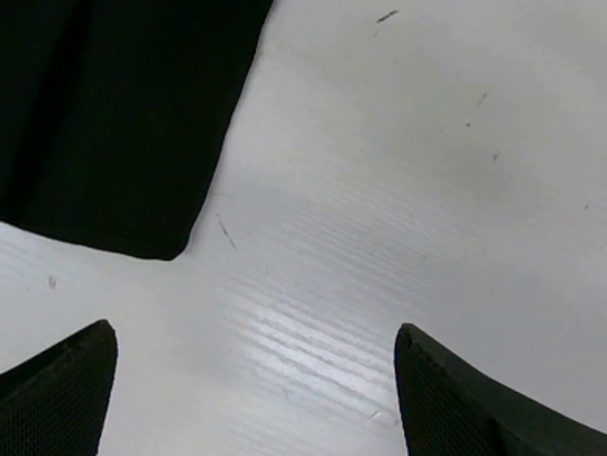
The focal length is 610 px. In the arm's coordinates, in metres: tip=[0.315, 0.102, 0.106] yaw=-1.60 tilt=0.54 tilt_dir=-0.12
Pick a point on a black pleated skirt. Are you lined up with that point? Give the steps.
Black pleated skirt: pixel (33, 50)
Where the gripper would land: (251, 223)
Offset right in the picture ~ -0.066 m
Offset up in the picture ~ 0.065 m
Picture right, in the arm's axes = (cos(yaw), sin(yaw)) = (cos(-1.60), sin(-1.60)) = (-0.029, -1.000)
Picture up, in the arm's axes = (-sin(yaw), cos(yaw)) = (1.000, -0.029)
Move = offset right * picture right + offset up * picture up = -0.066 * (-0.029, -1.000) + 0.065 * (1.000, -0.029) = (0.067, 0.064) m
Target = tip + move = (0.315, 0.102) + (0.067, 0.064) = (0.382, 0.166) m
Distance to move = sqrt(0.067**2 + 0.064**2) = 0.093 m
Lined up (within 0.02 m)? 0.093 >= 0.02, so no
